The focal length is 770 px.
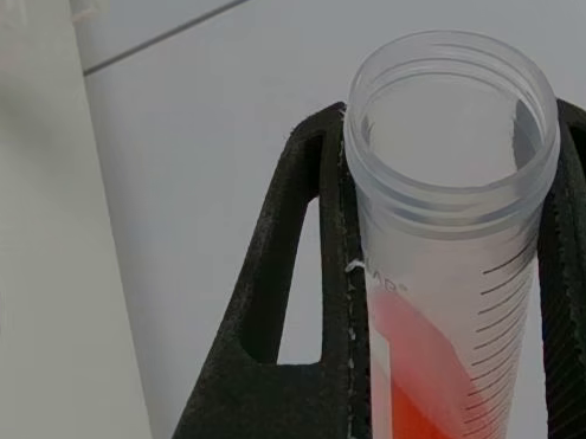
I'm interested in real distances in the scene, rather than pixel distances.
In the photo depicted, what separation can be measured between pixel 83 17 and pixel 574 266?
450 mm

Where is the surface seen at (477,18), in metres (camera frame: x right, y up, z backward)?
(0.097, 0.105, -0.389)

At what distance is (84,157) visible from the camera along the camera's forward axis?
0.431m

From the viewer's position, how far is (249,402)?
0.261 ft

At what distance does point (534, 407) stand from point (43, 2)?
1.138ft

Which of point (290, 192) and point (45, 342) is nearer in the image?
point (290, 192)

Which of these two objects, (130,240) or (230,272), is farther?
(130,240)

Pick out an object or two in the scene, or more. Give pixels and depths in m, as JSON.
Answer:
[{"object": "tube", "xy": [445, 316], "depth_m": 0.118}]

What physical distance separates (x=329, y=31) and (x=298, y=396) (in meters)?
0.364

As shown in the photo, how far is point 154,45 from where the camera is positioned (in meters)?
0.467

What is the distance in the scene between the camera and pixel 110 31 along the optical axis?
1.579ft

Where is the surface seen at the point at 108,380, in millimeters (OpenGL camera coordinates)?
(-83, -73, -370)

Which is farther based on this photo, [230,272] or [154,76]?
[154,76]

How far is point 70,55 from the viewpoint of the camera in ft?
1.514

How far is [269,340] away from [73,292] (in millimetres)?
295

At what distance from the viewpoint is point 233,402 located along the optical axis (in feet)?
0.261

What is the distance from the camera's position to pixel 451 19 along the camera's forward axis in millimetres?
396

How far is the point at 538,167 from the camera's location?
0.335 feet
